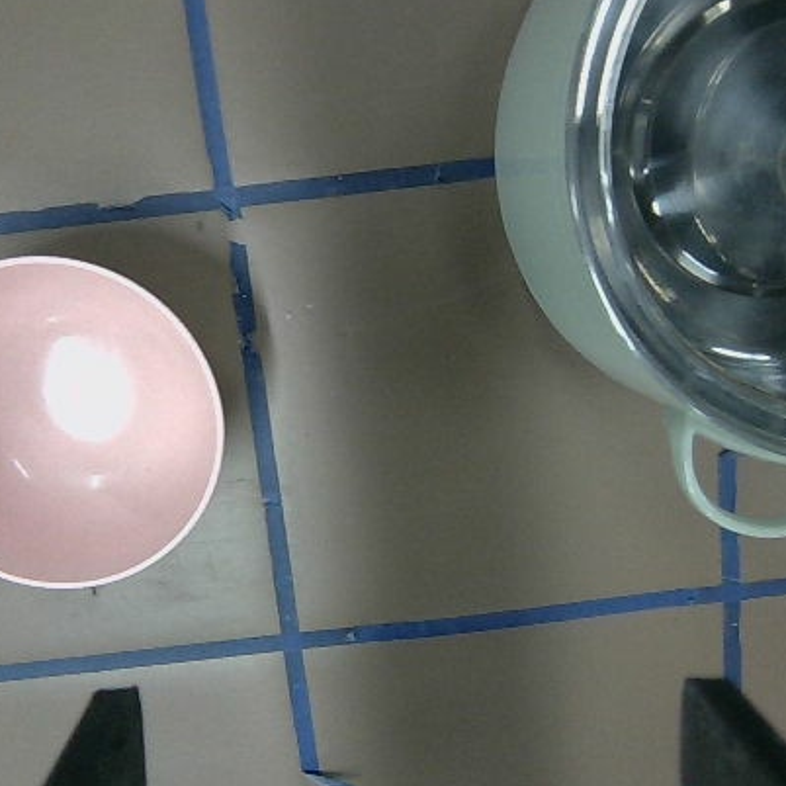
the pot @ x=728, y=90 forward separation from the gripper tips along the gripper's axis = 25 cm.
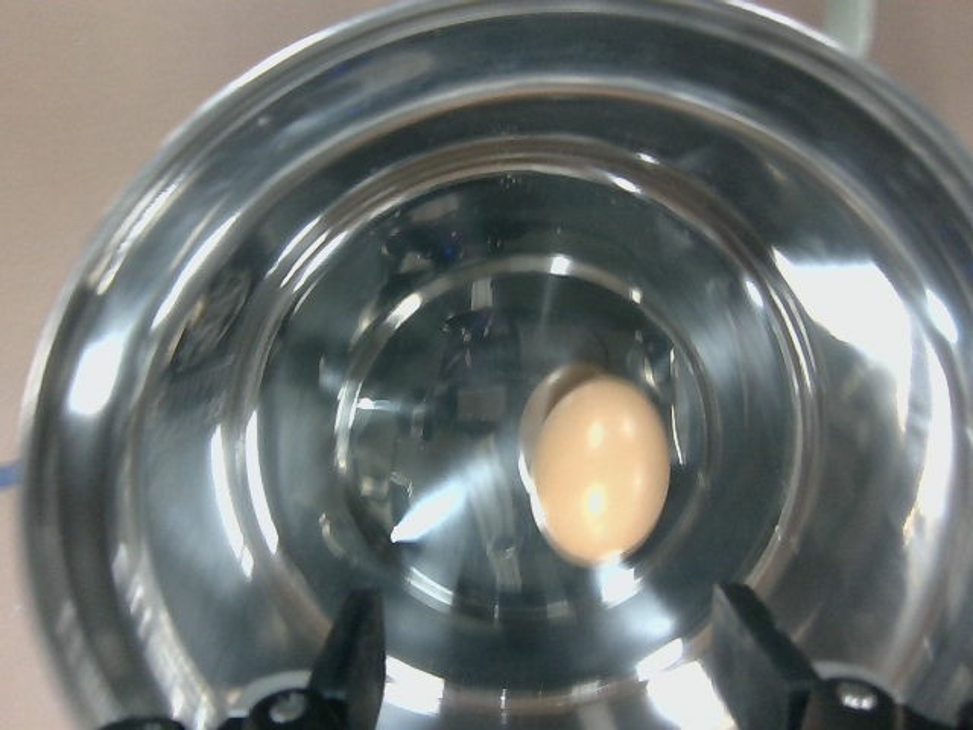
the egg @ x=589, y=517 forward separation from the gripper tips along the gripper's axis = 10 cm.
